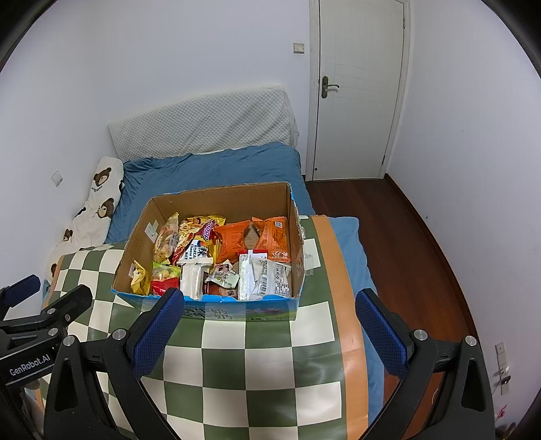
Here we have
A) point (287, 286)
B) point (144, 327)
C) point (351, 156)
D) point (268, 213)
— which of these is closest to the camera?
point (144, 327)

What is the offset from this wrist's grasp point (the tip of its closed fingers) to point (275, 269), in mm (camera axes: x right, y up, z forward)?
(11, -35, 236)

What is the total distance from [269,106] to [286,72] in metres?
0.308

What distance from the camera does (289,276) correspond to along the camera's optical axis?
38.4cm

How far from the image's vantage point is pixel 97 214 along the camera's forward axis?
0.976m

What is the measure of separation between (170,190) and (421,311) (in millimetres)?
1843

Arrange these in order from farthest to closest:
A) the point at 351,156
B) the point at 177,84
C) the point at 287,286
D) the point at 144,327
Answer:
the point at 351,156, the point at 177,84, the point at 287,286, the point at 144,327

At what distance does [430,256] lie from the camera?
1.324m

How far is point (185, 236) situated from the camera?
17.00 inches

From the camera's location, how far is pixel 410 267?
1.290 meters

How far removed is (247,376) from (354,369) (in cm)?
17.5

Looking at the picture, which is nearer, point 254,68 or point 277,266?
point 277,266

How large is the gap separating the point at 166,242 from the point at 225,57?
140.2cm

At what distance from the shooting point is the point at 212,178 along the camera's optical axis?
4.114 ft

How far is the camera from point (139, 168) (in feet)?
4.535

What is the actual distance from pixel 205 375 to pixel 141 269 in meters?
0.231

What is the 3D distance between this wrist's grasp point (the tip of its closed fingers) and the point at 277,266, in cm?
24.6

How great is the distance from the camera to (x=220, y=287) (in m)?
0.372

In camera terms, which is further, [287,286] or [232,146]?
[232,146]

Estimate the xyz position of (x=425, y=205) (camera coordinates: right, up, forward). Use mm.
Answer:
(1373, 202, 1438)

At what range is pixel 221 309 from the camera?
0.294 meters

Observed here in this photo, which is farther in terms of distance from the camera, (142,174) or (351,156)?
(351,156)

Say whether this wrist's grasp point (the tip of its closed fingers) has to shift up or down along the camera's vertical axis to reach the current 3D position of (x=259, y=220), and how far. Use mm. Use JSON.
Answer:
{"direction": "up", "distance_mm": 55}

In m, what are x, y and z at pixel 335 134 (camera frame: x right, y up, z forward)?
(0.578, 0.823, 1.618)

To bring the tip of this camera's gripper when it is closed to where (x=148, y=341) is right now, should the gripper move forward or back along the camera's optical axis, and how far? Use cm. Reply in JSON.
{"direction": "back", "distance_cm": 6.1}

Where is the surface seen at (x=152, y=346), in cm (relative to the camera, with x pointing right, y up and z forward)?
(-5.0, -5.1, 7.0)

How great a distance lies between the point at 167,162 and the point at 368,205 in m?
1.725
